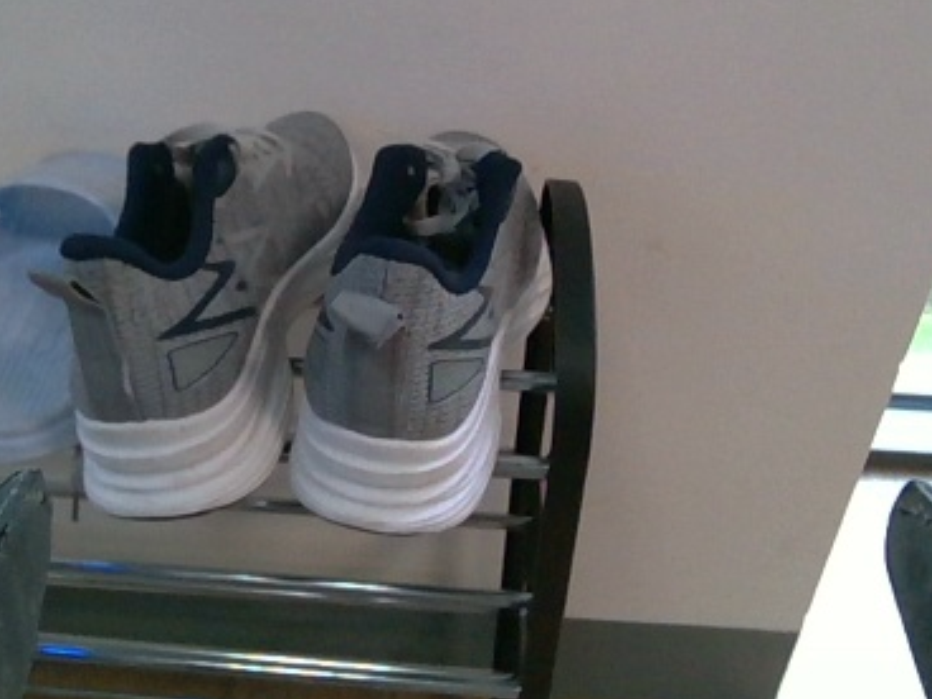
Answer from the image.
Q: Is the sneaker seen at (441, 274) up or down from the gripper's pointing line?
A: down
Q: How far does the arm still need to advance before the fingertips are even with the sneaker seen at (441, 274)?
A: about 0.221 m
